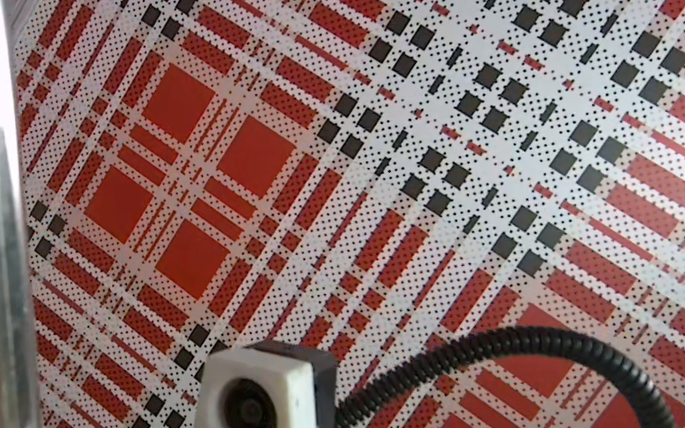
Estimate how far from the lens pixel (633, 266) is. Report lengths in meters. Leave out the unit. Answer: 0.75
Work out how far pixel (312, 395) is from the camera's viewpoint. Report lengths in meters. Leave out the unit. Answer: 0.19
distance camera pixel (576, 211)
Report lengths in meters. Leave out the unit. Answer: 0.74
